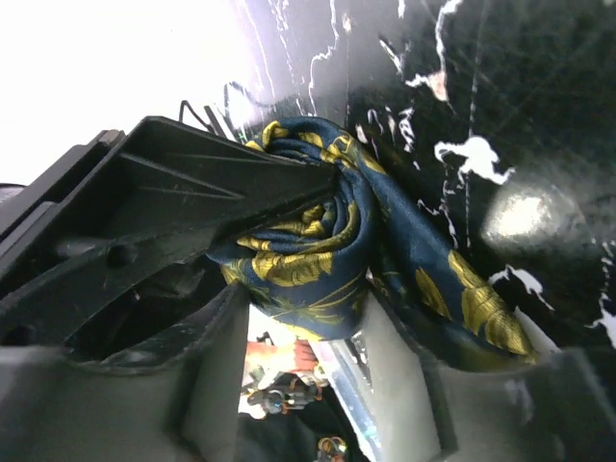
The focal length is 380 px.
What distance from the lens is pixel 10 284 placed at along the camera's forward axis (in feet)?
0.342

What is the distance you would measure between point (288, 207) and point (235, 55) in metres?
0.177

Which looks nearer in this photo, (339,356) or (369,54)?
(369,54)

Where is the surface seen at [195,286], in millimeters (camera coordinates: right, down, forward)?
(-48, 21, 156)

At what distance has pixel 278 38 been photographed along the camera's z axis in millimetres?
163

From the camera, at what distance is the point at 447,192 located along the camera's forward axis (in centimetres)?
9.7

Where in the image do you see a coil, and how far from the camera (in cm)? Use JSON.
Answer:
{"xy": [305, 303], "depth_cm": 12.7}

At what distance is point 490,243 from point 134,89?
813 mm

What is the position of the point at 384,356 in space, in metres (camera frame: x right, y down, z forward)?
(0.020, 0.033, 0.103)

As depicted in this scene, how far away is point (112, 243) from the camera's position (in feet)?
0.374

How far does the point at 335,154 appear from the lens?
0.141 m

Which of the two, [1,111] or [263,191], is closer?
[263,191]

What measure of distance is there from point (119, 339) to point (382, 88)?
0.129 m

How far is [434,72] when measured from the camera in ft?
0.267

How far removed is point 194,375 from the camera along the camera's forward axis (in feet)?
0.238

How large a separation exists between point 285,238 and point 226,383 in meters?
0.051

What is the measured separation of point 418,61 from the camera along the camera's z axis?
85mm

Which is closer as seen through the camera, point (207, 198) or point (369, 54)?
point (369, 54)
